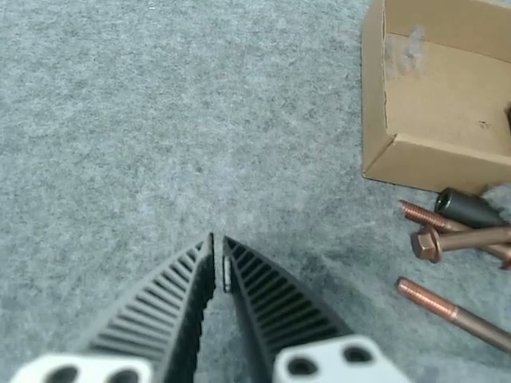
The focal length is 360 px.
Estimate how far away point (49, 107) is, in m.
0.220
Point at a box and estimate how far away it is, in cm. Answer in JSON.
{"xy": [437, 133], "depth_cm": 24.8}
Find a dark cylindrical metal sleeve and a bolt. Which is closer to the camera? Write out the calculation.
Dark cylindrical metal sleeve: at (471, 211), depth ≈ 20.0 cm
Bolt: at (460, 317), depth ≈ 17.4 cm
Comparison: 17.4 < 20.0
Closer: bolt
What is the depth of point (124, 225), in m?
0.186
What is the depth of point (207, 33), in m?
0.275
